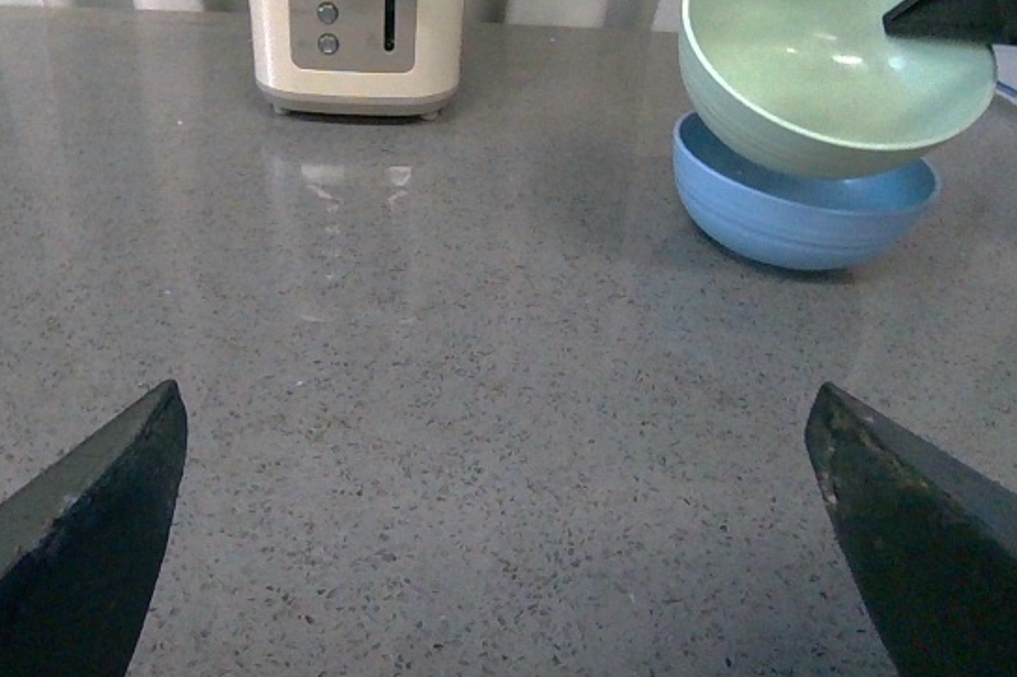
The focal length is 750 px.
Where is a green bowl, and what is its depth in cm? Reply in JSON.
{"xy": [797, 73], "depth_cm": 41.3}
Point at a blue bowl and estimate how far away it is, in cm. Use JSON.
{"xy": [776, 217], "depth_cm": 35.9}
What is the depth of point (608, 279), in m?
0.391
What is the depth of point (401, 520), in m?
0.259
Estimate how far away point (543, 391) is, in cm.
31.7
